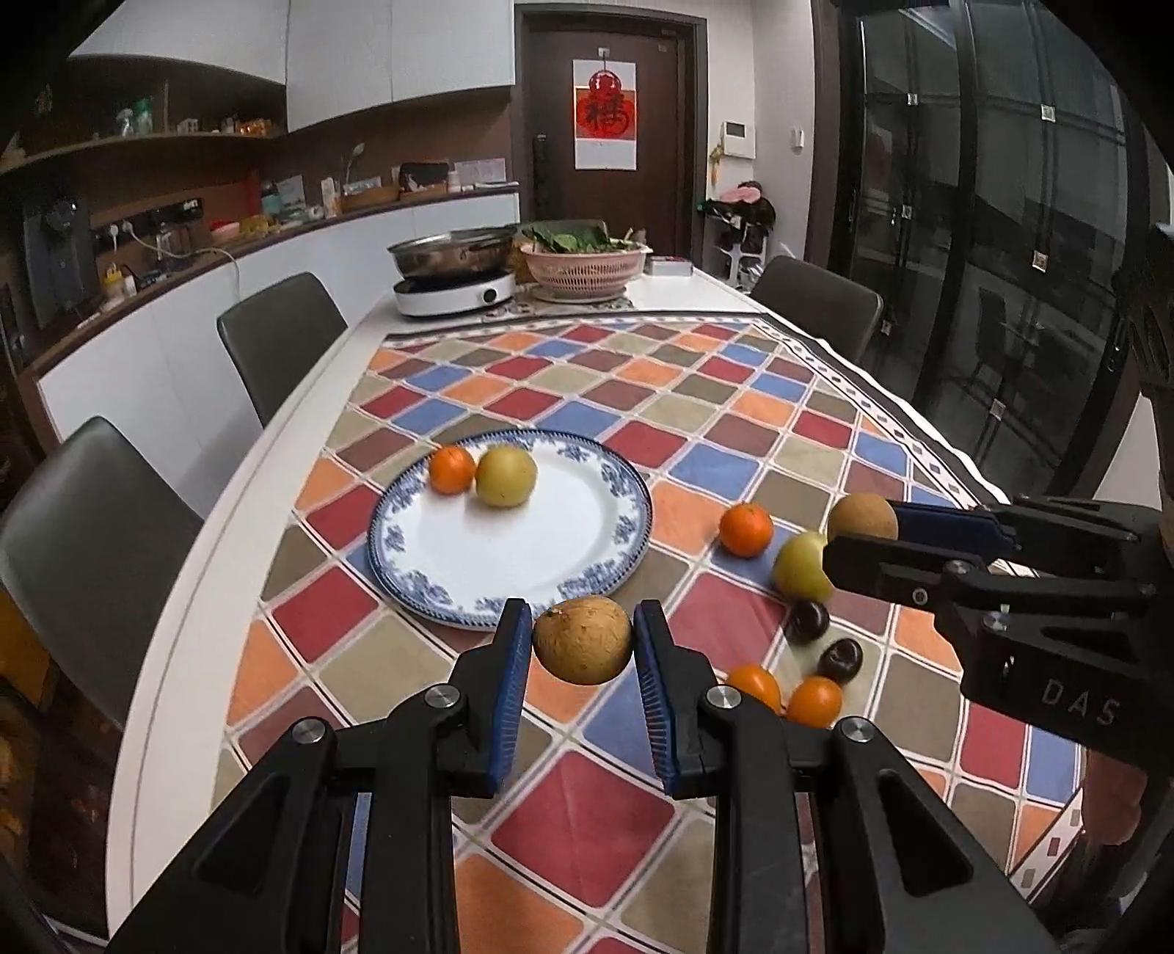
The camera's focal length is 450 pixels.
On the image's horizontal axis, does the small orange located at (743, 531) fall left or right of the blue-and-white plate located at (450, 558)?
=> Right
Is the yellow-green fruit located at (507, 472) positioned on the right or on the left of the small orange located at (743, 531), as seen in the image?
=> Left
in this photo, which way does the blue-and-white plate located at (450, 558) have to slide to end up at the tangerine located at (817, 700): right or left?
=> Right
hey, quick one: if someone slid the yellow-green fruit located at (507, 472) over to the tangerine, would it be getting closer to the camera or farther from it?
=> Closer
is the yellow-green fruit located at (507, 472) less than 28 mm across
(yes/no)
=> No
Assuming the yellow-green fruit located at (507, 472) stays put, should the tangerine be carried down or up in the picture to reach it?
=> Up
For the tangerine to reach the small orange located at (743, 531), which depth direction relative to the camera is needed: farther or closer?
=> Farther
